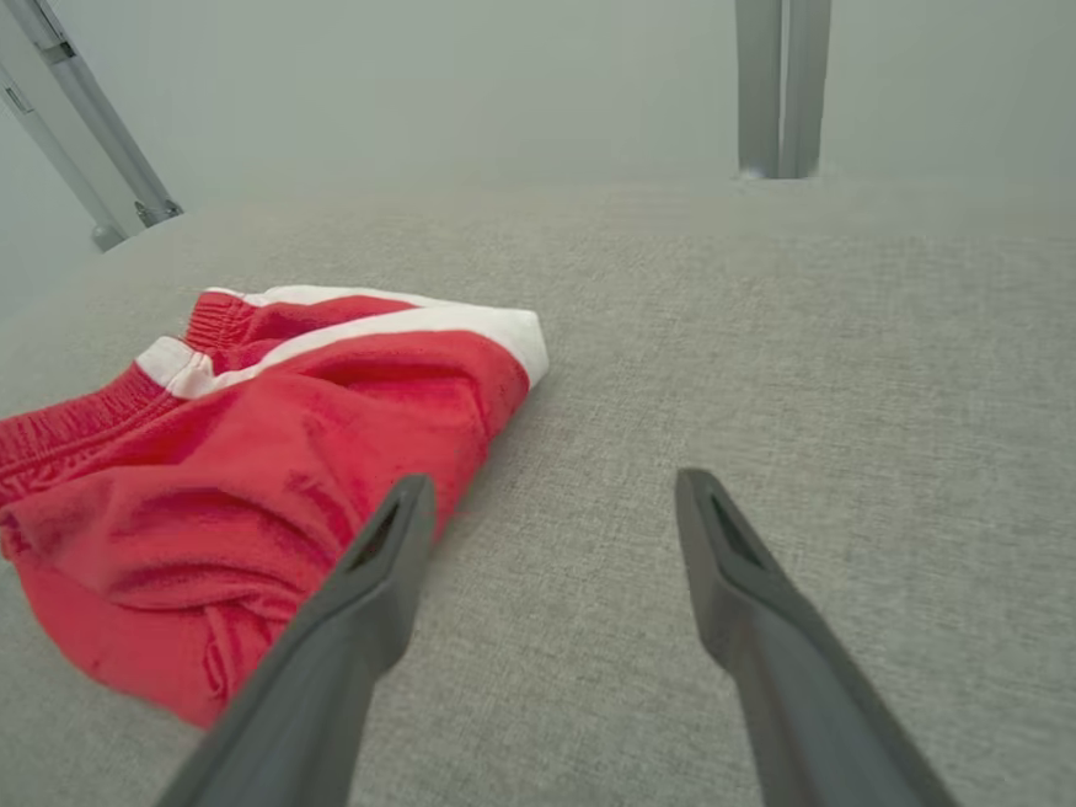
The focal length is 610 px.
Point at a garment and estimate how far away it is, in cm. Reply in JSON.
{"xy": [180, 493], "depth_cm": 16.4}
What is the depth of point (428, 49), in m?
0.67
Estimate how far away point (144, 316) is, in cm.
37.5
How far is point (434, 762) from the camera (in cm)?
14.9
